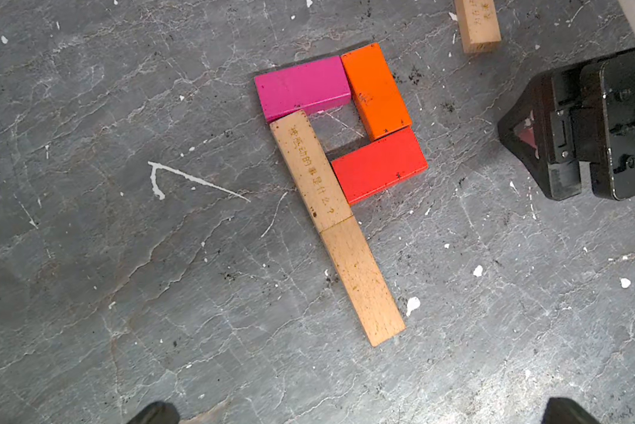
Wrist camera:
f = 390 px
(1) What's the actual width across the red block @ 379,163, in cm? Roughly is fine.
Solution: 3 cm
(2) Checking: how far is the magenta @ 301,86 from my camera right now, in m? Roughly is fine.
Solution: 0.26 m
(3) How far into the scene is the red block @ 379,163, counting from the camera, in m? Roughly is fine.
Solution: 0.26 m
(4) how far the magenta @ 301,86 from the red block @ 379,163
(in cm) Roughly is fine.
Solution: 7 cm
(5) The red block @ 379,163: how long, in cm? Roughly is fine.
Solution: 6 cm
